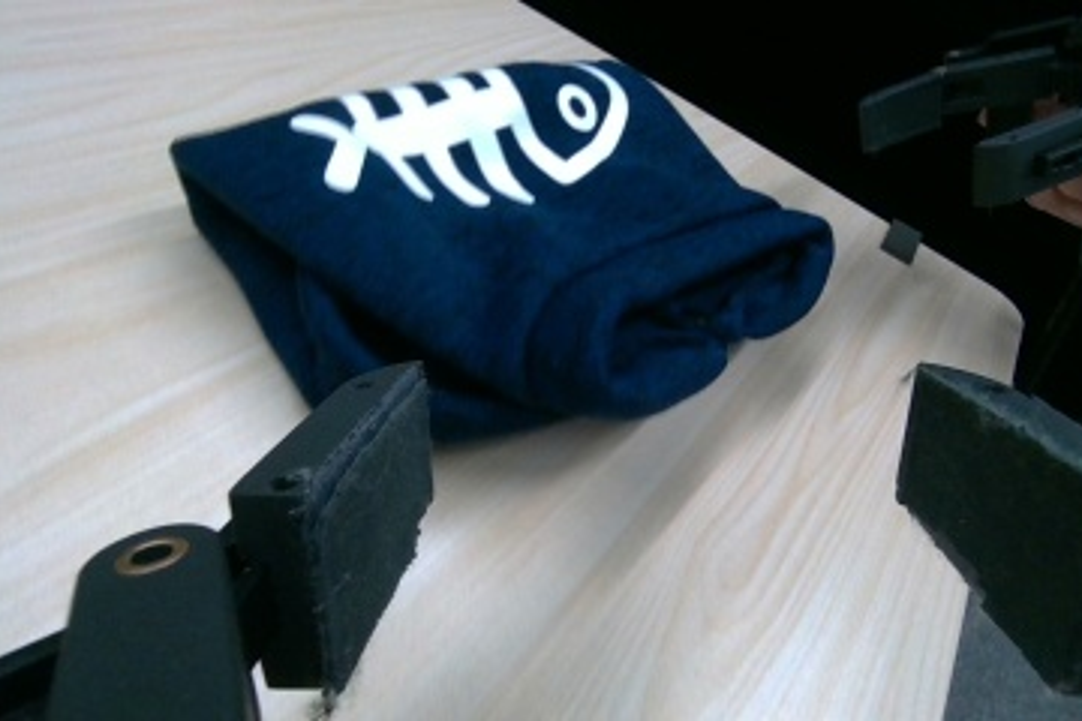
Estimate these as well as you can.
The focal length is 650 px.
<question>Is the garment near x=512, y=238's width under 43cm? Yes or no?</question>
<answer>Yes</answer>
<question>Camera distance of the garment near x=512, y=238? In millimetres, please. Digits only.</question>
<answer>204</answer>
